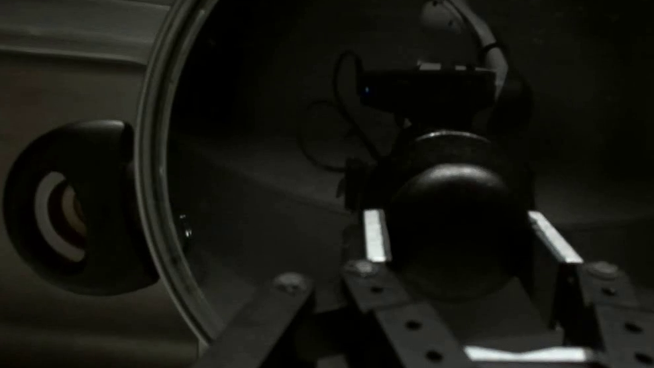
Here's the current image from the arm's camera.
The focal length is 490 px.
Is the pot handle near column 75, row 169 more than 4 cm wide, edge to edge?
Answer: yes
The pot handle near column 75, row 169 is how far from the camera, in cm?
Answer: 21.3 cm
